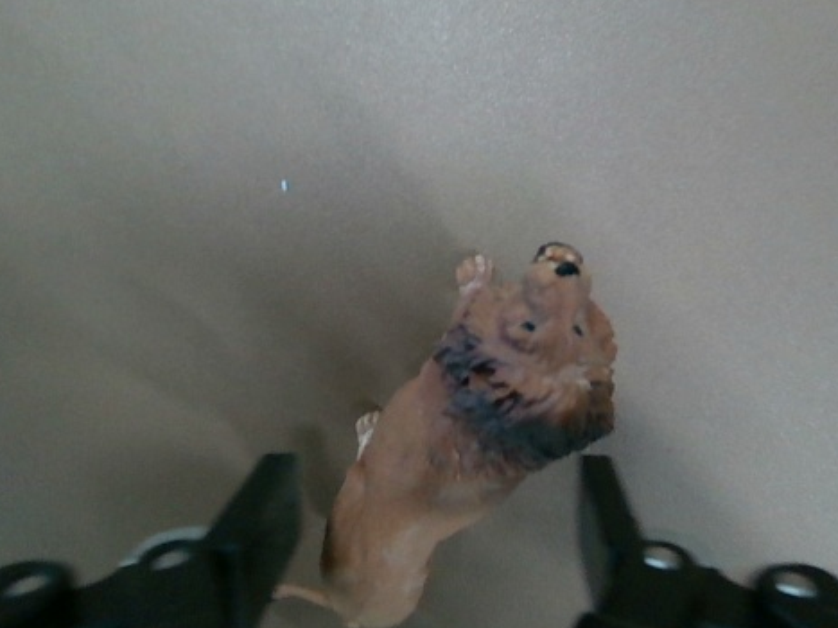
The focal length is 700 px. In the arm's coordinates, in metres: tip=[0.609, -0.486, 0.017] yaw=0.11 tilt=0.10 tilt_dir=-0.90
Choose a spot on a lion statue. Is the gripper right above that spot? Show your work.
Lion statue: at (476, 460)
Spot straight below the gripper: (437, 487)
Gap right in the picture ≈ 0.008 m
Gap up in the picture ≈ 0.024 m
Picture right, in the arm's axes = (cos(yaw), sin(yaw)) = (cos(0.11), sin(0.11)) = (0.994, 0.110)
Picture up, in the arm's axes = (-sin(yaw), cos(yaw)) = (-0.110, 0.994)
Move = gap right · picture right + gap up · picture up = 0.008 · (0.994, 0.110) + 0.024 · (-0.110, 0.994) = (0.005, 0.025) m
Target = tip + move = (0.609, -0.486) + (0.005, 0.025) = (0.614, -0.461) m
Length of the move = √(0.005² + 0.025²) = 0.025 m
Lined up (within 0.02 m)? 0.025 ≥ 0.02, so no
